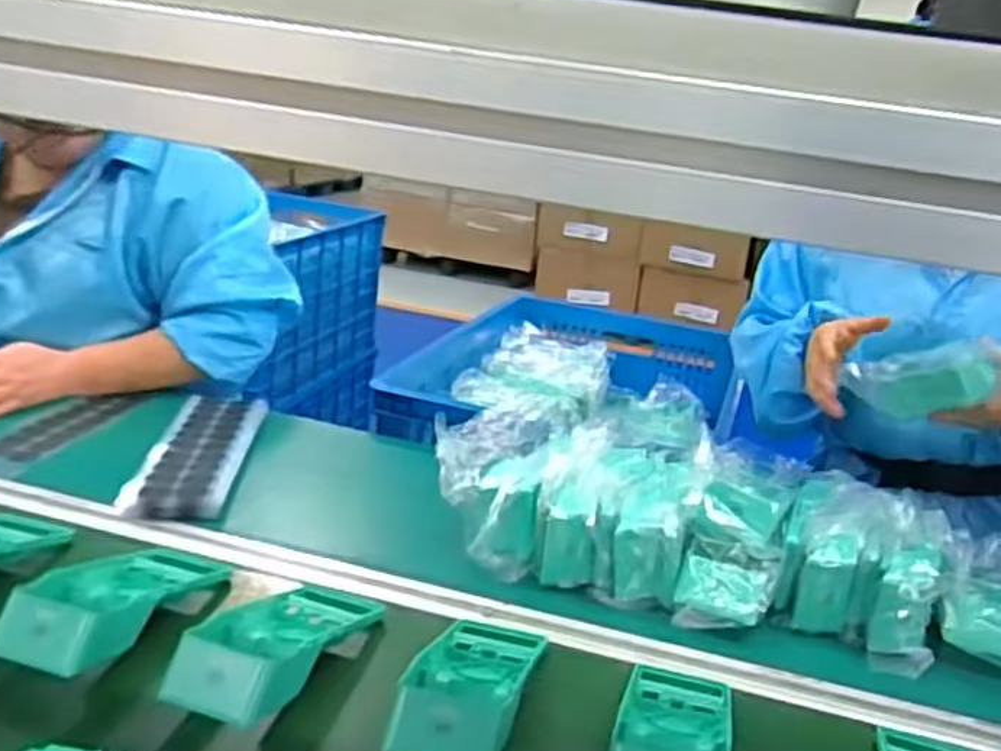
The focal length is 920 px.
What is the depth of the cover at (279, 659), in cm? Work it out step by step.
Endpoints: (159, 697), (383, 607)
Physical span ≈ 19.1 cm
Span in pixels = √((383 − 159)² + (697 − 607)²) = 241 px
Depth = focal length × physical span ÷ span in pixels = 920 × 19.1 ÷ 241 = 72.9 cm
